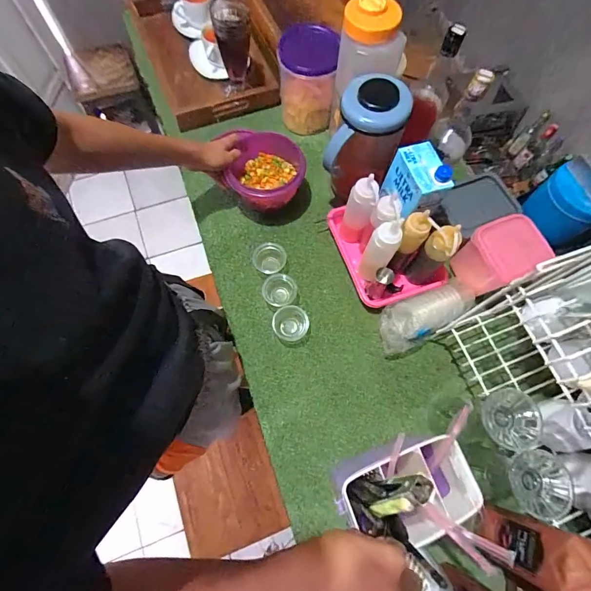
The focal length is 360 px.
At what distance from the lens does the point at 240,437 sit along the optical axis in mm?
1303

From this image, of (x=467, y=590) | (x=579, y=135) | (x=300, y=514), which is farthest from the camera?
(x=579, y=135)

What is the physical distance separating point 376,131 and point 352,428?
50.2 cm

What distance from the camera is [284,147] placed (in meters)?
0.712

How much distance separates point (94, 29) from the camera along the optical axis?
1.635m

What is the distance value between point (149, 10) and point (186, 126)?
0.335m

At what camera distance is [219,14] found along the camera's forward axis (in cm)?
69.8

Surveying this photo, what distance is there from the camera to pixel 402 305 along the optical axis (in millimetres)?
655

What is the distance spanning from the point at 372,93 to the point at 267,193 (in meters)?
0.238

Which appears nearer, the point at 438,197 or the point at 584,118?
the point at 438,197

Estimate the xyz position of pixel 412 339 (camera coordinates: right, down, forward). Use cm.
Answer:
(21.0, 7.9, 64.2)

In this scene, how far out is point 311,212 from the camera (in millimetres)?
772

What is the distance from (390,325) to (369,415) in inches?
6.54

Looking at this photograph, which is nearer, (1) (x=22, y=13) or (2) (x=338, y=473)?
(2) (x=338, y=473)

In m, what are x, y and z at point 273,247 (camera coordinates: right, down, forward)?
(-0.042, -0.093, 0.690)

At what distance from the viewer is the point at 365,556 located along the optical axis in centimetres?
34.9

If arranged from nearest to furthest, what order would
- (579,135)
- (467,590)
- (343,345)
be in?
1. (467,590)
2. (343,345)
3. (579,135)

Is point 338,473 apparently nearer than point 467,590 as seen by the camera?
No

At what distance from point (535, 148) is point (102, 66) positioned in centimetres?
196.7

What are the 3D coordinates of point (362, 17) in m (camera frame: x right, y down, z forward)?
(0.107, -0.447, 0.574)

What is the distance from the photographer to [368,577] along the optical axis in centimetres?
34.0

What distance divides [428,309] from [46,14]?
6.213 ft

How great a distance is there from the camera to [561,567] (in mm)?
398
